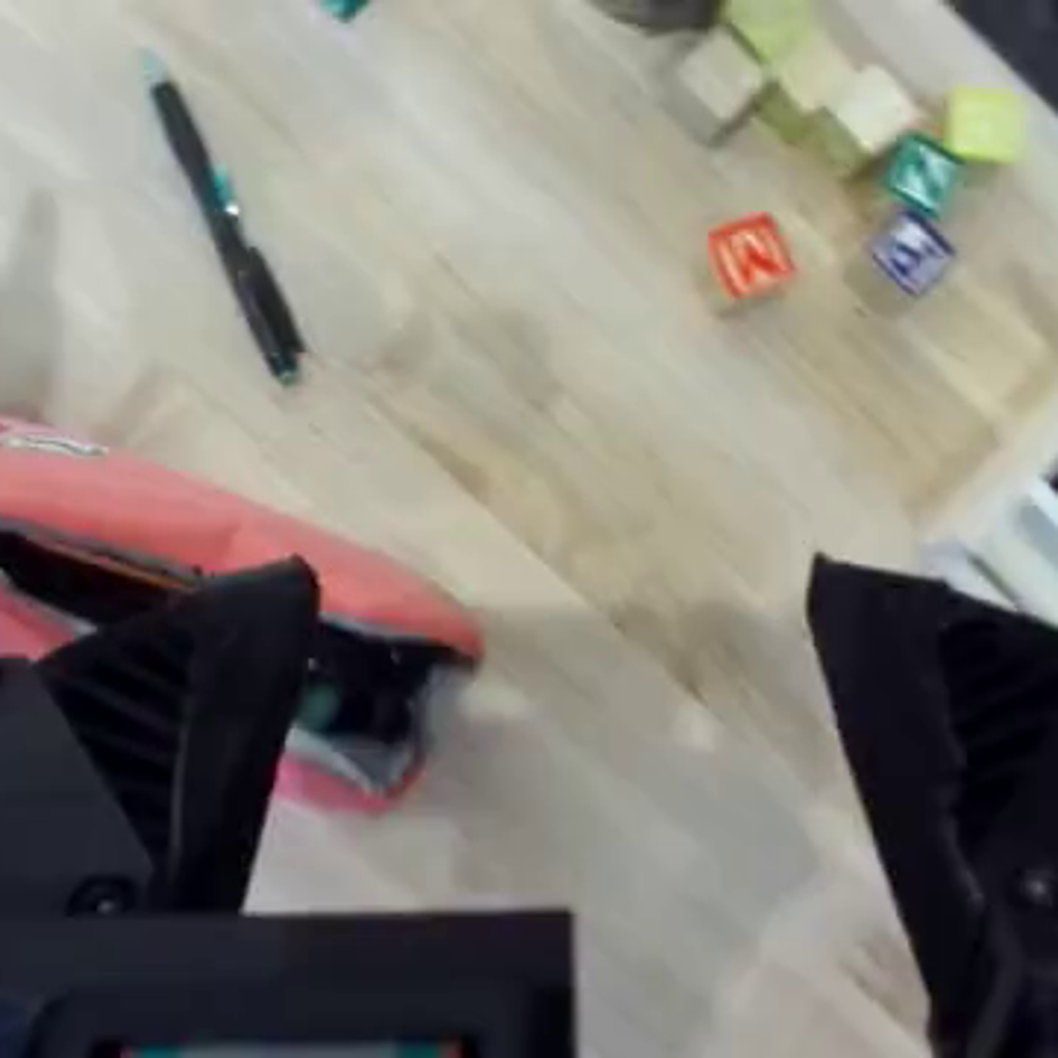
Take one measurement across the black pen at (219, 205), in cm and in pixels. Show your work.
Physical size ≈ 14.6 cm
Endpoints: (153, 57), (296, 379)
Size in pixels = √((296 − 153)² + (379 − 57)²) = 352 px
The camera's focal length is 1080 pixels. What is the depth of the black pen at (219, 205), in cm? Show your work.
Depth = focal length × physical size / size in pixels = 1080 × 14.6 / 352 = 44.8 cm
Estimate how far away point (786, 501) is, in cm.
46.5
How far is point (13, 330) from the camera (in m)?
0.427
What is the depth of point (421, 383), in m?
0.448
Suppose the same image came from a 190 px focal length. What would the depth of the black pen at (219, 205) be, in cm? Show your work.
Depth = focal length × physical size / size in pixels = 190 × 14.6 / 352 = 7.9 cm
